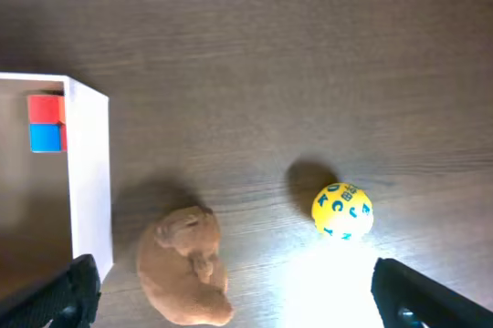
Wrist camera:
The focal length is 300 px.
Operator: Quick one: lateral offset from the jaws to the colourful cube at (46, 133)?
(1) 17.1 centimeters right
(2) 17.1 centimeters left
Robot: 2
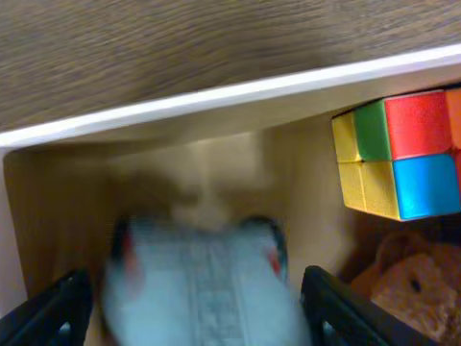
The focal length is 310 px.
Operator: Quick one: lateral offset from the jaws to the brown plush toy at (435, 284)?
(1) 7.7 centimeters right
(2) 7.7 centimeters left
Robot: 1
